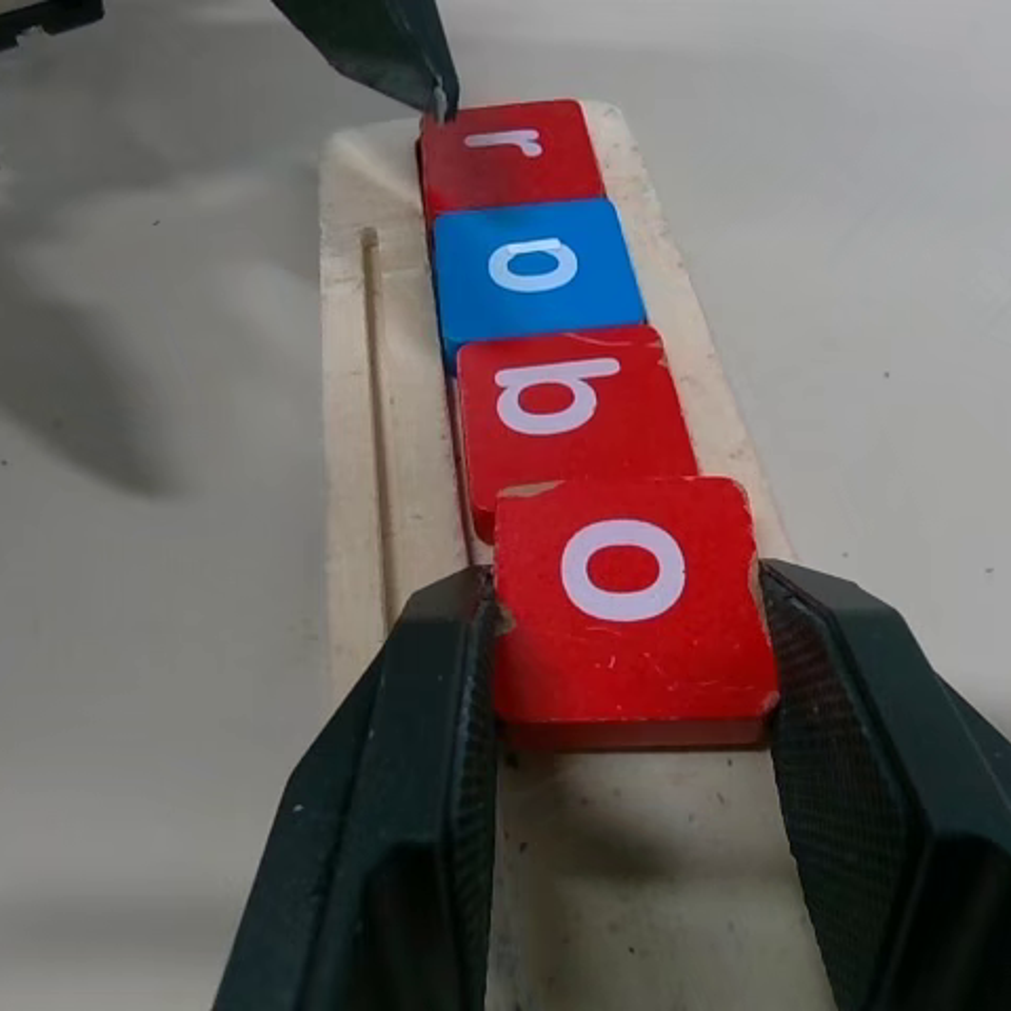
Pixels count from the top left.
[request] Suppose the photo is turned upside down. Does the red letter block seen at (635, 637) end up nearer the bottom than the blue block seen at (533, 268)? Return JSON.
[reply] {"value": "no"}
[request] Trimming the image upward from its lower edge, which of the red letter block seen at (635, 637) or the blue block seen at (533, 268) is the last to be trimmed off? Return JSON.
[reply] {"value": "the blue block"}
